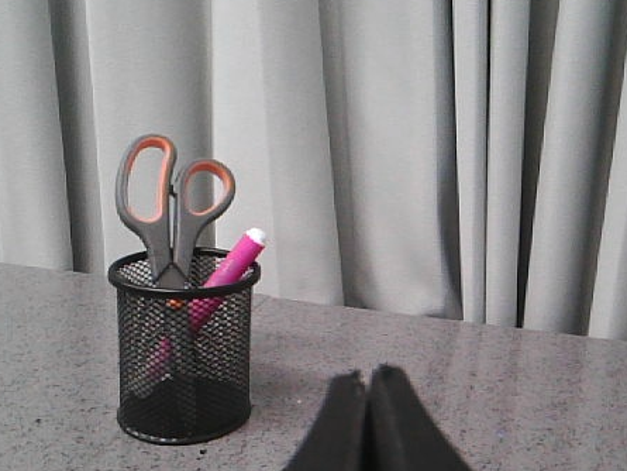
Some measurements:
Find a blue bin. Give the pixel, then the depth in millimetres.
I can't see the blue bin here.

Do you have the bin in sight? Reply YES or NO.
YES

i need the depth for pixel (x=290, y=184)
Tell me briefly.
640 millimetres or so.

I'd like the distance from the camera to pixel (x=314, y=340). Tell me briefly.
Roughly 567 millimetres from the viewpoint.

